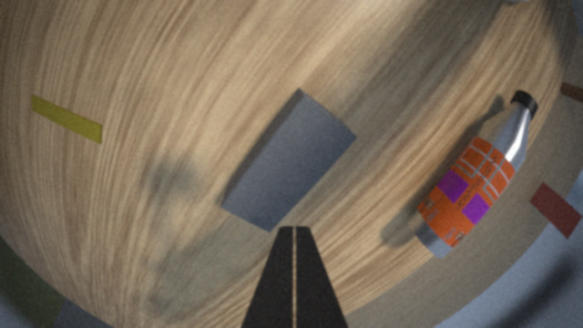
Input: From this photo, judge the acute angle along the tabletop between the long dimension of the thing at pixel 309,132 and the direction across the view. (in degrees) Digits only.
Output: 53
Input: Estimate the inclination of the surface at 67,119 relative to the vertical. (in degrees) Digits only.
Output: 90
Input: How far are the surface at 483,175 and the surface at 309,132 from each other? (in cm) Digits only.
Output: 15.0
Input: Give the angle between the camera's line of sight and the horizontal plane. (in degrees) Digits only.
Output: 62
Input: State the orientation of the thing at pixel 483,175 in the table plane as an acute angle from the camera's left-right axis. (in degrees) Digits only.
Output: 57
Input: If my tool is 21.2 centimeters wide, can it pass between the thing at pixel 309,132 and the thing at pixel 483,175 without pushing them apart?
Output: no
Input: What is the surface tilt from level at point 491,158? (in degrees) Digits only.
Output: 60
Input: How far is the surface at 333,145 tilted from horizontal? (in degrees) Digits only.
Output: 0
